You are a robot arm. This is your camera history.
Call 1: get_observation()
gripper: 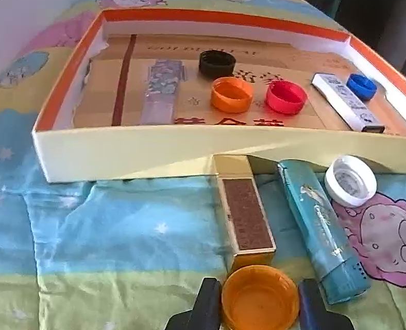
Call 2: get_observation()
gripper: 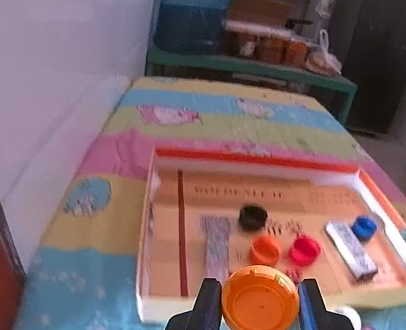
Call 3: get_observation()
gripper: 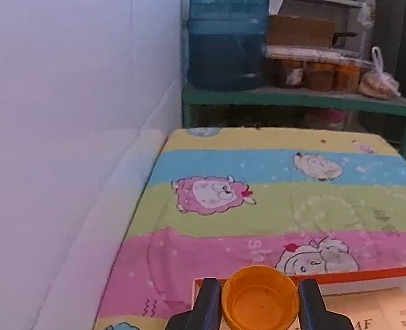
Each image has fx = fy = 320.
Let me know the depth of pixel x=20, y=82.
Maybe 0.19 m.
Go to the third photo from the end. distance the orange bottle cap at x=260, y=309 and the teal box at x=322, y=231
Roughly 0.05 m in a straight line.
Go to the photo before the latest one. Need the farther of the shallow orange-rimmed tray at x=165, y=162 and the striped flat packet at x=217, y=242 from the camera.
It would be the shallow orange-rimmed tray.
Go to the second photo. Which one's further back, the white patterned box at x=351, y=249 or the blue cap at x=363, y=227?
The blue cap, it's more distant.
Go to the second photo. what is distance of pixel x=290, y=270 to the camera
Roughly 0.29 m.
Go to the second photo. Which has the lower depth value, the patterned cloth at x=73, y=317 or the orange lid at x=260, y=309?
The orange lid sits closer.
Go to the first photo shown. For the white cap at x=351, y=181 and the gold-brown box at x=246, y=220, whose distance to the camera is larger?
The white cap is the farther one.
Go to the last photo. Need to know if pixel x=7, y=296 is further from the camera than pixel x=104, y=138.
No.
